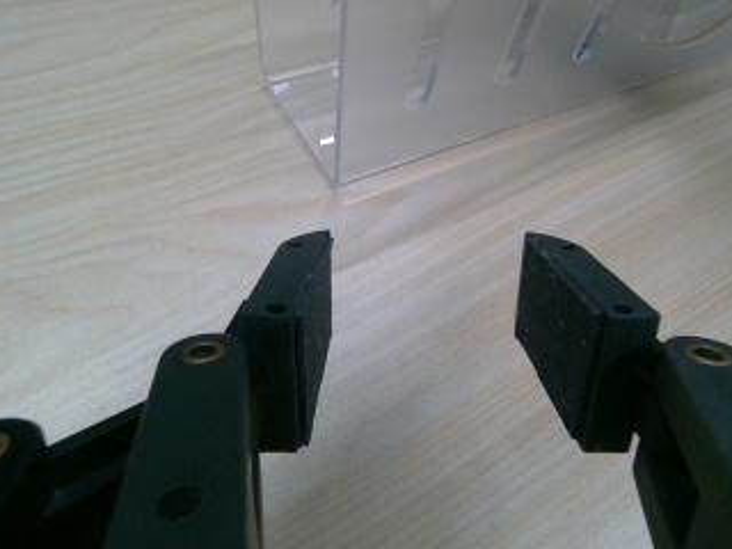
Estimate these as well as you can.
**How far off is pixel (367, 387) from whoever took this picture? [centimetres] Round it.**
14

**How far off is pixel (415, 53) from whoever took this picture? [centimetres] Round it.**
15

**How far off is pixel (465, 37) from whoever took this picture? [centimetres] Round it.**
15

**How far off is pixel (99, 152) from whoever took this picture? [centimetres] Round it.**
18

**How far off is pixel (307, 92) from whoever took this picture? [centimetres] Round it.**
21

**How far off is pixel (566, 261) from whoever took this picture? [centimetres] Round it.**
9

